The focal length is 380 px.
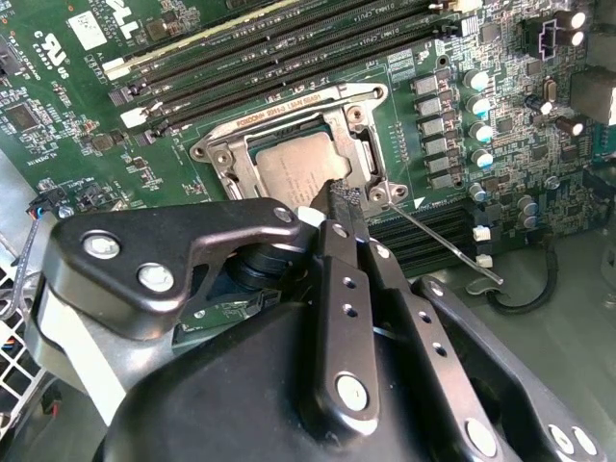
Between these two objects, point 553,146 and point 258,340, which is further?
point 553,146

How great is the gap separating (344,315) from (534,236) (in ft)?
0.649

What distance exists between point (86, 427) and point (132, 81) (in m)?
0.203

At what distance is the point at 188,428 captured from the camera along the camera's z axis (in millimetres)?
54

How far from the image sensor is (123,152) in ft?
0.642

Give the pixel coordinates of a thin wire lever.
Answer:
[448, 245]

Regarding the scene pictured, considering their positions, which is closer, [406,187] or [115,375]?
[115,375]

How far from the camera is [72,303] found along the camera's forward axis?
2.72 inches

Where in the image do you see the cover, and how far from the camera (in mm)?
(300, 166), 192 mm

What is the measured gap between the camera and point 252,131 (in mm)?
185

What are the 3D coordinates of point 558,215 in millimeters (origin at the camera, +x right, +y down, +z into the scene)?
(148, -8, 221)

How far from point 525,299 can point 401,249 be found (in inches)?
2.80

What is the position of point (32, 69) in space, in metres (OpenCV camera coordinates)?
(-0.127, -0.073, 0.173)

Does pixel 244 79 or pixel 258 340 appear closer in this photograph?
pixel 258 340

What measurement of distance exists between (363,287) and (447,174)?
0.127 meters

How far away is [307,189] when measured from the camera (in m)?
0.199

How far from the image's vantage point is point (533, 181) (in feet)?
0.686

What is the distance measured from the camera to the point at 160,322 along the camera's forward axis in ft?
0.226

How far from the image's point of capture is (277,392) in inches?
2.59
